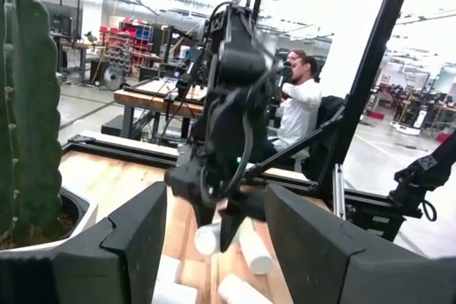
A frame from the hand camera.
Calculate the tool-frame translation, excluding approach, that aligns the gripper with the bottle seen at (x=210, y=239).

Move the gripper 1.2cm to the right and 20.0cm down.

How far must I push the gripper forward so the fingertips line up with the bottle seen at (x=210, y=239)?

23.4cm more.

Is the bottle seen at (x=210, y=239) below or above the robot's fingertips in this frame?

In the frame, the bottle seen at (x=210, y=239) is below the robot's fingertips.

